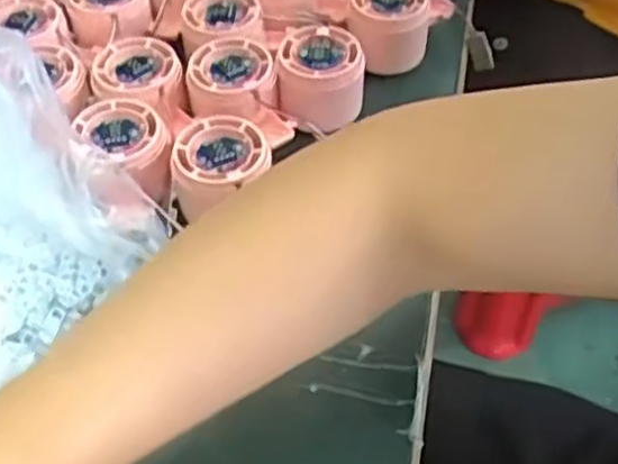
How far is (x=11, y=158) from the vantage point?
439 millimetres

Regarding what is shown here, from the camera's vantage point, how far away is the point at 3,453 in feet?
0.94

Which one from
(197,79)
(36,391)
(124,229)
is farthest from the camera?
(197,79)

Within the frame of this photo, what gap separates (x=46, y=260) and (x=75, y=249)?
1.7 centimetres

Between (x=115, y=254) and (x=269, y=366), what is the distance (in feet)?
0.48

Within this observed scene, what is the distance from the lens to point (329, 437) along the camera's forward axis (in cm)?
39.9

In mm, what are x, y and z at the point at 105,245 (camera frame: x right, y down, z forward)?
(-116, 8, 442)

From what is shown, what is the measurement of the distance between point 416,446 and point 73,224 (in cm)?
22.3

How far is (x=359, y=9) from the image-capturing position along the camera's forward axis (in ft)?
1.76

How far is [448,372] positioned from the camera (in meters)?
0.58

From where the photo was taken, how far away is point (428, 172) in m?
0.30

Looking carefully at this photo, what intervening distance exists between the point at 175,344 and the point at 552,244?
15.7 cm

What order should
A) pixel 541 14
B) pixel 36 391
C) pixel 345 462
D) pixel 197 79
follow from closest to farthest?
pixel 36 391 → pixel 345 462 → pixel 197 79 → pixel 541 14

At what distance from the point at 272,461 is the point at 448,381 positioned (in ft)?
0.69

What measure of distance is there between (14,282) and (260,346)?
17.7 centimetres

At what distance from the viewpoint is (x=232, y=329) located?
1.099 feet

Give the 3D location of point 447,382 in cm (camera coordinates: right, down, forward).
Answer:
(9.9, 10.7, 56.3)

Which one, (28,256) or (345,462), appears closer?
(345,462)

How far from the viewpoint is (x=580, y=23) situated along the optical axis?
2.801 ft

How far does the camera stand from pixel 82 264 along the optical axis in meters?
0.45

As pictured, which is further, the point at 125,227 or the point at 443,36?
the point at 443,36

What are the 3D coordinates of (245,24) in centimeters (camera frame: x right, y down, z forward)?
(-4.3, -14.2, 52.5)

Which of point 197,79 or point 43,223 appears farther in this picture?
point 197,79
